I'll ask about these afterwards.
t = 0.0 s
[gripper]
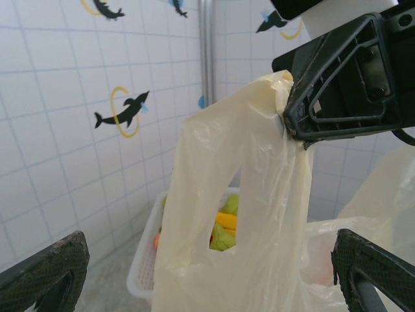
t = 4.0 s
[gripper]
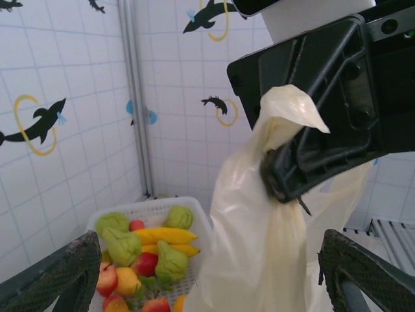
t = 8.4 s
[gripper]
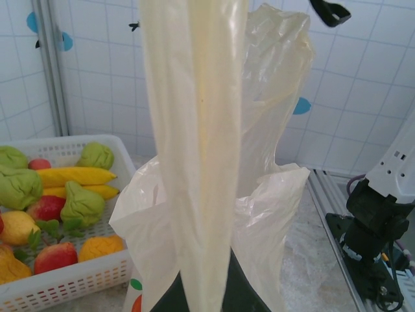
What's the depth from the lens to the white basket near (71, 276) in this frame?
270 mm
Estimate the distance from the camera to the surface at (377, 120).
683 mm
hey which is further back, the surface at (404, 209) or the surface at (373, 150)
the surface at (373, 150)
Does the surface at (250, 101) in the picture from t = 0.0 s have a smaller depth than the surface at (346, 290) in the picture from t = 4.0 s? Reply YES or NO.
NO
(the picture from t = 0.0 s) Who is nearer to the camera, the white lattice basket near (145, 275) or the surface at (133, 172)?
the white lattice basket near (145, 275)
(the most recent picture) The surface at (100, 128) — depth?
780 mm
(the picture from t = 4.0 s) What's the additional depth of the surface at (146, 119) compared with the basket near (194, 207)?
204 mm
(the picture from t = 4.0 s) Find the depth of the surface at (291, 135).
76 mm
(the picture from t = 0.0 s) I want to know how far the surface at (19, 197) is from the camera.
469 mm
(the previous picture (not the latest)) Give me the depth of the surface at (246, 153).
80 mm
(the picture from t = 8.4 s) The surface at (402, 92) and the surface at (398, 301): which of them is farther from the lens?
the surface at (402, 92)
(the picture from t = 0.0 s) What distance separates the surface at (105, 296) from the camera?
524 mm
